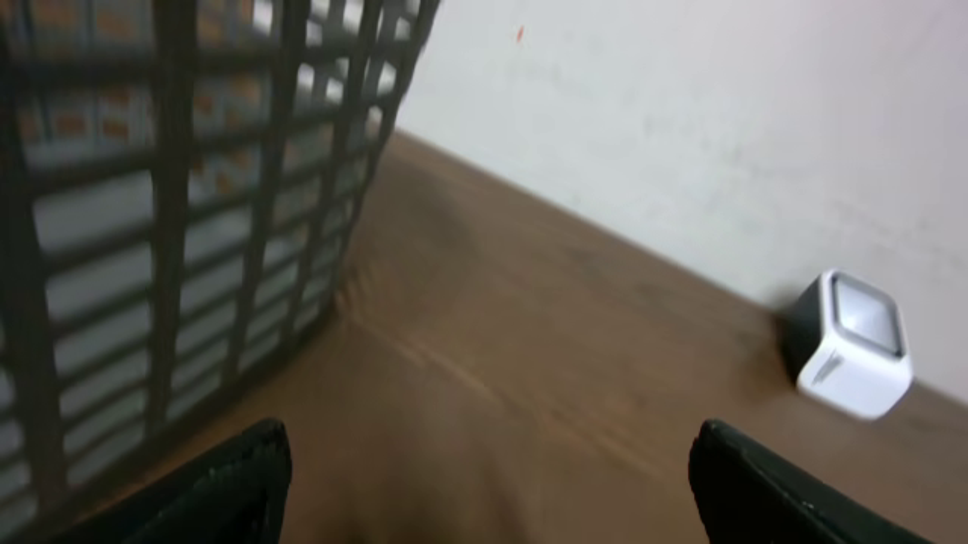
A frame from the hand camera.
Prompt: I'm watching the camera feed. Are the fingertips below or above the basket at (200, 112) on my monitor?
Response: The fingertips appear below the basket at (200, 112) in the picture.

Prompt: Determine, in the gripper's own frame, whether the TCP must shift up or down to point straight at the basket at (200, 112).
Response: Shift up.

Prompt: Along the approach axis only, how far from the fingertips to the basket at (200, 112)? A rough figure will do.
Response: 6 cm more.

